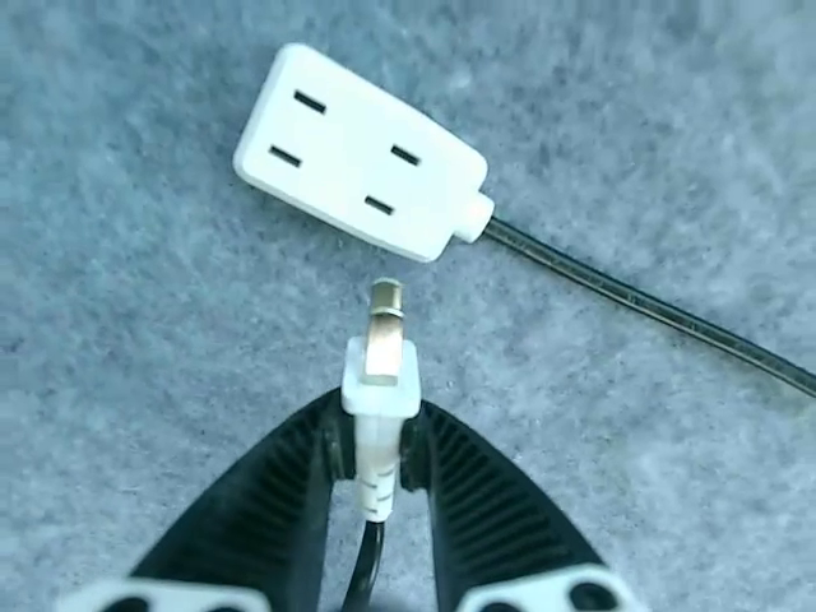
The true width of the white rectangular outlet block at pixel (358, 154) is 2.9 centimetres.
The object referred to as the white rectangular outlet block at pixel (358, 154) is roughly 5.6 centimetres long.
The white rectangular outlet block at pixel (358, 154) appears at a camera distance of 11.8 centimetres.
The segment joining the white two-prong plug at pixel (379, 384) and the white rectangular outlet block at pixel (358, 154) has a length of 4.7 centimetres.
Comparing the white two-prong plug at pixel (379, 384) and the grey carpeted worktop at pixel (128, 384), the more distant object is the grey carpeted worktop.
